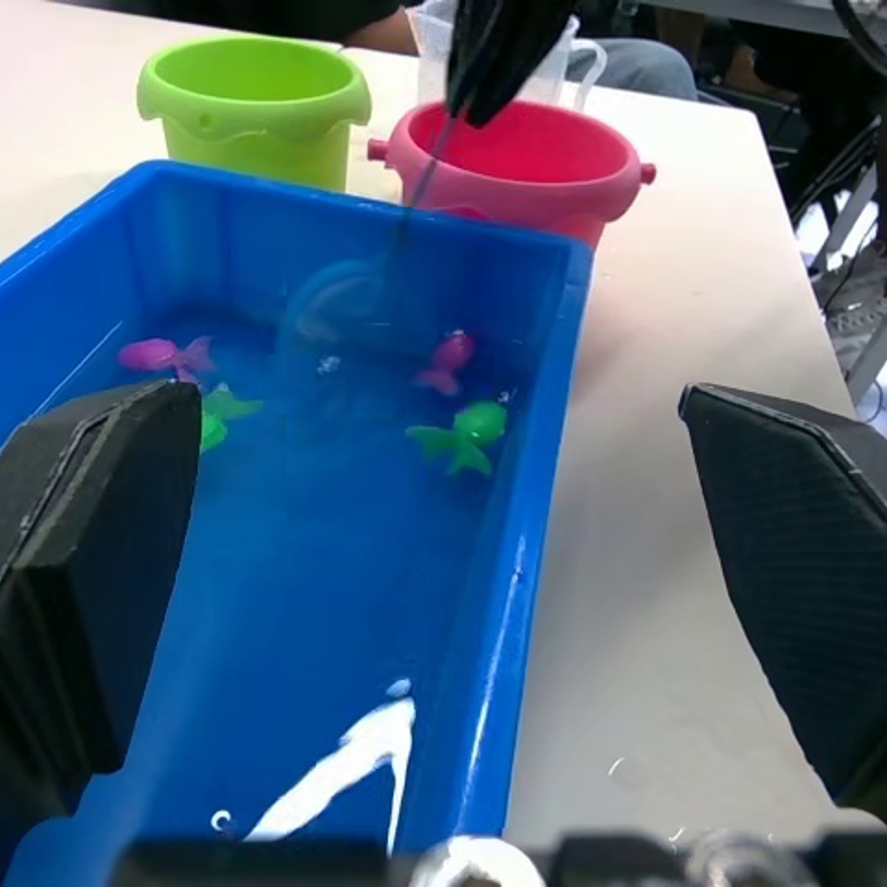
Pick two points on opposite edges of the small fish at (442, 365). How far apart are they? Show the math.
Physical size ≈ 2.8 cm
Edges: (434, 389), (457, 329)
Size in pixels = √((457 - 434)² + (389 - 329)²) = 64 px
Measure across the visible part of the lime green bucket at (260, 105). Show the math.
Physical size ≈ 9.5 cm
Edges: (138, 81), (352, 123)
Size in pixels = √((352 - 138)² + (123 - 81)²) = 218 px
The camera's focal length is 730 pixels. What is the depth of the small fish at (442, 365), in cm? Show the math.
Depth = focal length · physical size / size in pixels = 730 · 2.8 / 64 = 31.9 cm
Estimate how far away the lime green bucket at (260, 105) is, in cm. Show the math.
Depth = focal length · physical size / size in pixels = 730 · 9.5 / 218 = 31.8 cm
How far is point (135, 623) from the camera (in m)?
0.072
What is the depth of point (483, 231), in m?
0.286
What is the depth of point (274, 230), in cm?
30.8
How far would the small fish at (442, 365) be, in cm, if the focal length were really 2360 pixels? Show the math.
Depth = focal length · physical size / size in pixels = 2360 · 2.8 / 64 = 103.2 cm
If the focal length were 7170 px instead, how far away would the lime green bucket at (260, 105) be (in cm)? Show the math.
Depth = focal length · physical size / size in pixels = 7170 · 9.5 / 218 = 312.5 cm
